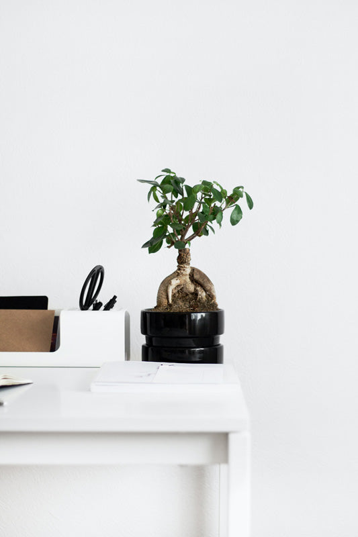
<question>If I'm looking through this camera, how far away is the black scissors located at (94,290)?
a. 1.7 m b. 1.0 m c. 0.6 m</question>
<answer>a</answer>
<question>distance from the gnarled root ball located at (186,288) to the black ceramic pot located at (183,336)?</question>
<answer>0.1 m</answer>
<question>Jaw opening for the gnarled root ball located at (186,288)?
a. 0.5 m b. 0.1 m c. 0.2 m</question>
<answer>b</answer>
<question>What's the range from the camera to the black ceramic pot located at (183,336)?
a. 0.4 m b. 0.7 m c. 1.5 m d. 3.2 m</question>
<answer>c</answer>
